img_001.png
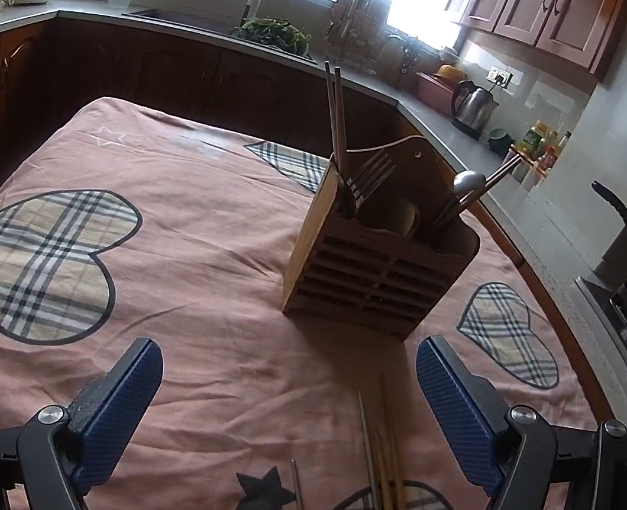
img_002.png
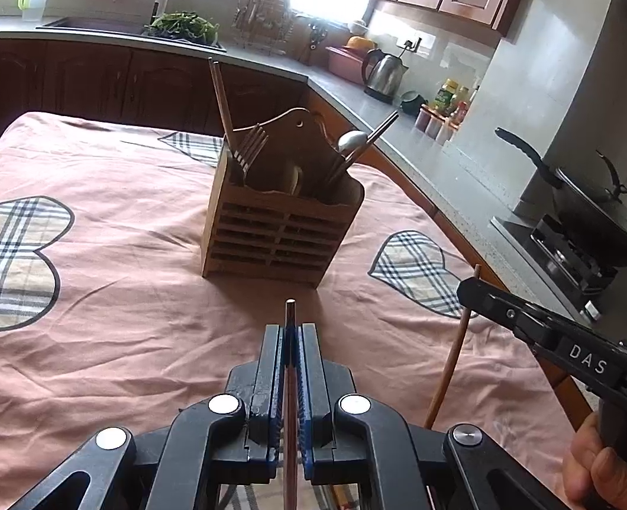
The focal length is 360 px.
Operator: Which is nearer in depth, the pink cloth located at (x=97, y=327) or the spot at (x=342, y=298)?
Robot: The closer one is the pink cloth located at (x=97, y=327).
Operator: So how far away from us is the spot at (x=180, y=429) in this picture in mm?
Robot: About 64 mm.
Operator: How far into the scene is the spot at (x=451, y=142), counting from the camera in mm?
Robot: Roughly 1124 mm.
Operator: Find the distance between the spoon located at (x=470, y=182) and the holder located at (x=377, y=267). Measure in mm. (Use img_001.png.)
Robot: Best guess: 134 mm.
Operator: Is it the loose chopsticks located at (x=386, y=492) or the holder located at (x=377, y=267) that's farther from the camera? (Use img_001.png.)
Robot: It's the holder.
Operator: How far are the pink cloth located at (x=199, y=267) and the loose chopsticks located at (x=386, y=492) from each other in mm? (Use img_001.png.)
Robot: ~257 mm
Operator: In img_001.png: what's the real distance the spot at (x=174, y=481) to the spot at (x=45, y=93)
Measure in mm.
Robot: Just about 1570 mm.
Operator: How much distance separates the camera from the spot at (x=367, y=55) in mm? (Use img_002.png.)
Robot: Looks like 1491 mm.
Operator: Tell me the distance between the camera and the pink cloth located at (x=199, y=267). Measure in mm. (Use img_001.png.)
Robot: Approximately 334 mm.
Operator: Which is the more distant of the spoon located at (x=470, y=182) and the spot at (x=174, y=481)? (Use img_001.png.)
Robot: It would be the spoon located at (x=470, y=182).
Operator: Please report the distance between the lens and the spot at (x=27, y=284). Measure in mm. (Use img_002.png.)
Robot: It's 263 mm away.
